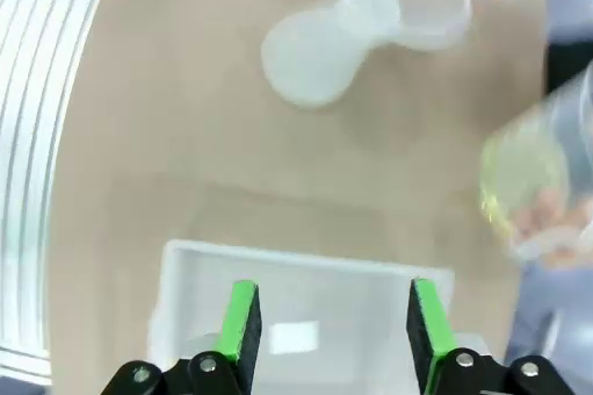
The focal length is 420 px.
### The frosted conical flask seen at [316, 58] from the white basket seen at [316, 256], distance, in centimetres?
21.6

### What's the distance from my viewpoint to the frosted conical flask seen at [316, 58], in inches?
17.5

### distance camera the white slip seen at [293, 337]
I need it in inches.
17.7

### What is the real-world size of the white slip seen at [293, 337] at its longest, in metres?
0.057

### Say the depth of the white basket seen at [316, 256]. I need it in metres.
0.456

